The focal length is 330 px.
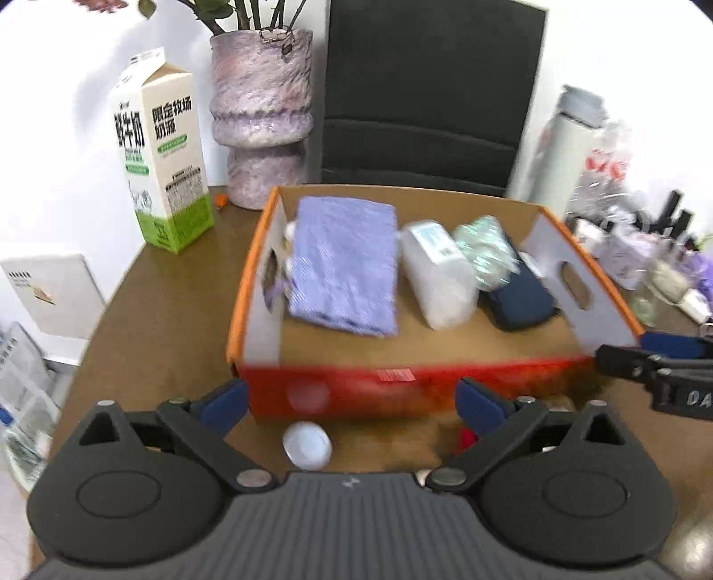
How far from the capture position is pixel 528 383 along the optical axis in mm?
208

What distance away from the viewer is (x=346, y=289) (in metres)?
0.265

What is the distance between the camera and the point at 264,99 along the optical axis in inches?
12.33

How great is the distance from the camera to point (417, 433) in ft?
0.734

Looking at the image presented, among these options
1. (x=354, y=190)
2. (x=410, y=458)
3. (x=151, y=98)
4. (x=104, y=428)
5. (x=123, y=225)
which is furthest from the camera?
(x=123, y=225)

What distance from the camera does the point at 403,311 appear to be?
307 millimetres

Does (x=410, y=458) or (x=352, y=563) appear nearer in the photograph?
(x=352, y=563)

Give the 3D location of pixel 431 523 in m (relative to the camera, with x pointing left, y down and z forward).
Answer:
(-0.013, 0.038, 0.046)

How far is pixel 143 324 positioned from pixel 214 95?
27.3 centimetres

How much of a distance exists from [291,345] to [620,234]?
0.479m

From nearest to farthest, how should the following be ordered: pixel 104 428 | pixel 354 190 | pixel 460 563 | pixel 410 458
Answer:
1. pixel 460 563
2. pixel 104 428
3. pixel 410 458
4. pixel 354 190

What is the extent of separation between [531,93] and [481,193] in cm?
15.8

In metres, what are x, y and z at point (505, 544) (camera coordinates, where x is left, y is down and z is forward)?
(-0.025, 0.040, 0.039)

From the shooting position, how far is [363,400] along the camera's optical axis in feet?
0.671

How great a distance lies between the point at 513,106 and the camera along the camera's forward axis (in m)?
0.324

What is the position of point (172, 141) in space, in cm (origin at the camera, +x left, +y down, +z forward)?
(18.5, -16.2, 27.8)

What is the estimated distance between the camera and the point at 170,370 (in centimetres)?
24.4

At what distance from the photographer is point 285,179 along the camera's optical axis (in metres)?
0.412

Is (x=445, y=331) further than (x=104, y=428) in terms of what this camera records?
Yes

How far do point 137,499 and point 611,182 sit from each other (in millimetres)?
696

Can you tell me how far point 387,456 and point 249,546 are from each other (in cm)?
18.9

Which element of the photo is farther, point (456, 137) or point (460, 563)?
point (456, 137)

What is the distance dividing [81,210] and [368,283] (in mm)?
648
